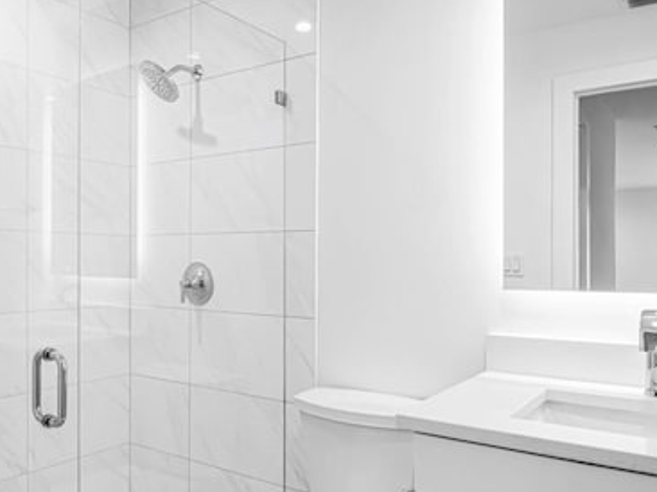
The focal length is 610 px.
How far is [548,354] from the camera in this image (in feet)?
5.20

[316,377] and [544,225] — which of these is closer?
[544,225]

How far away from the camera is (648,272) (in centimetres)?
155

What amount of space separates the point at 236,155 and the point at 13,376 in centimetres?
100

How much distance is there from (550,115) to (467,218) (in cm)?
35

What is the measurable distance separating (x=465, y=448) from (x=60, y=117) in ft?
4.51

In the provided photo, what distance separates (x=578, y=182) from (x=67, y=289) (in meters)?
1.43

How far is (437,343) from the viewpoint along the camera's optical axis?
5.86 ft

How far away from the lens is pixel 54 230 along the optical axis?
1.73 m

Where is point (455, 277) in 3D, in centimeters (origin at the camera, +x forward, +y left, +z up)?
(176, -36, -9)

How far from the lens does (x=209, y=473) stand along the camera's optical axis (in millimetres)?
1918

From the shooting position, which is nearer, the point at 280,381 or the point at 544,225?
the point at 544,225

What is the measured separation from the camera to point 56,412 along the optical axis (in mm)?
1758

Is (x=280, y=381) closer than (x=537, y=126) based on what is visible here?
No

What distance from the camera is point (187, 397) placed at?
5.94ft

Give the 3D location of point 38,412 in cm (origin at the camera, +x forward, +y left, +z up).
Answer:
(179, 88, -50)

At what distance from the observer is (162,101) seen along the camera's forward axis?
5.36ft

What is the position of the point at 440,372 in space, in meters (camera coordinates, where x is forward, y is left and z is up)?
(1.78, -0.33, -0.37)

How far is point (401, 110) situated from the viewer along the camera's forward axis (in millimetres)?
1858

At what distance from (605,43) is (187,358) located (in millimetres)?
1442

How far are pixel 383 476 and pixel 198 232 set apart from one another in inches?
33.2
